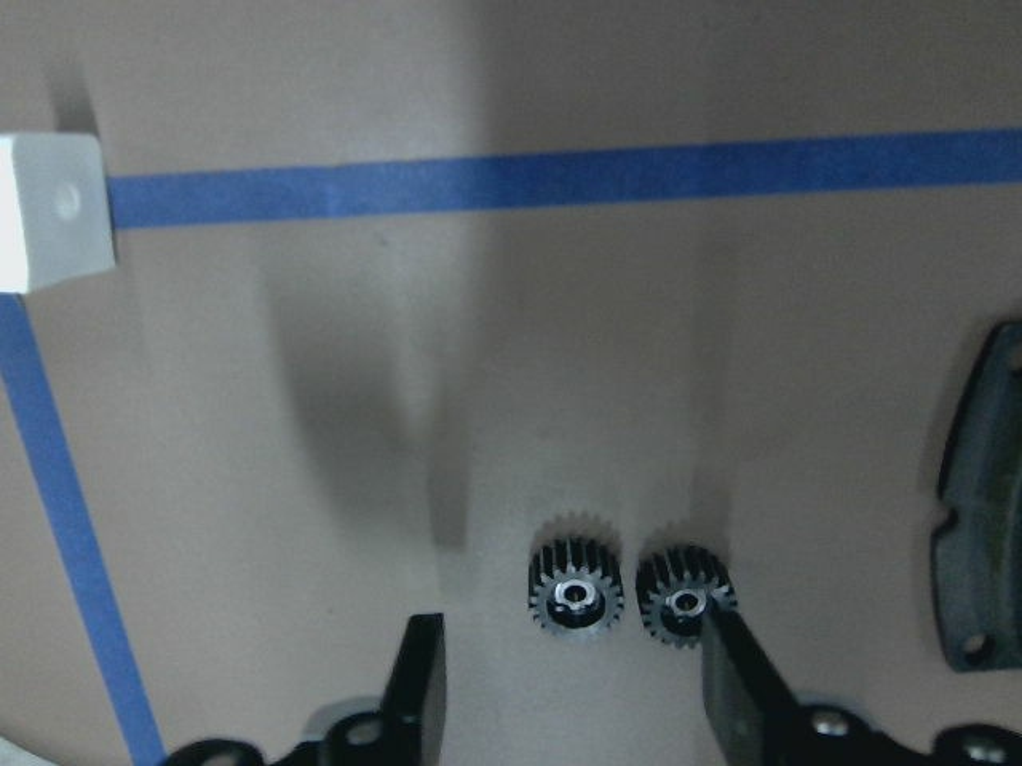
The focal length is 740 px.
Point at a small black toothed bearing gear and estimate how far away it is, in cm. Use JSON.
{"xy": [577, 594], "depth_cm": 17.2}
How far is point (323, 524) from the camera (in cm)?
17.1
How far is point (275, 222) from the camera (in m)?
0.145
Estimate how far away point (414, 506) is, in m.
0.169
